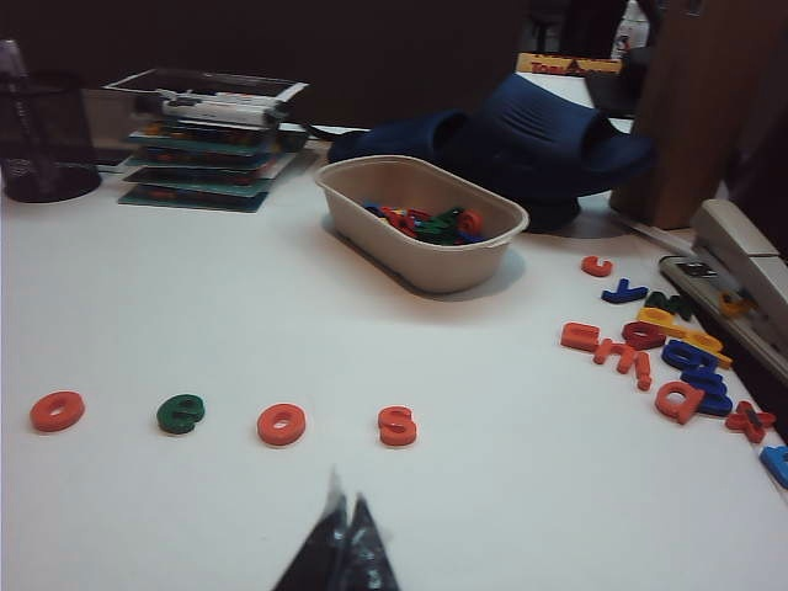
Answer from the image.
1. Horizontally speaking, is the stapler at pixel 731,270 right of the tool tip? Write 1 for yes and 0 for no.
1
2. How much more forward travel do the fingers need to be level with the stapler at pixel 731,270 in cm? Tell me briefly.
Roughly 29.1 centimetres ahead of the tips.
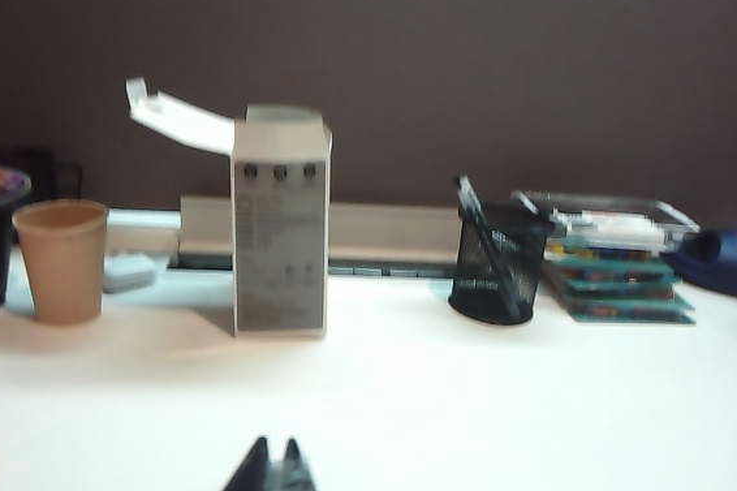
3. Horizontally speaking, is the paper cup at pixel 59,231 right of the tool tip? Write 1 for yes and 0 for no.
0
4. How much more forward travel do the fingers need to be level with the paper cup at pixel 59,231 in cm? Tell me briefly.
Roughly 34.5 centimetres ahead of the tips.
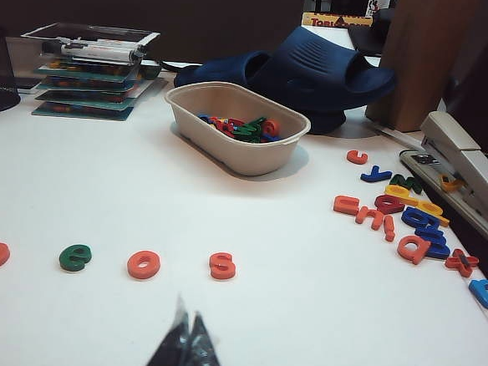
5. Horizontally speaking, is the stapler right of the tool tip? Write 1 for yes and 0 for no.
1
6. How much more forward travel do the fingers need to be level with the stapler in cm? Tell me briefly.
Roughly 28.5 centimetres ahead of the tips.
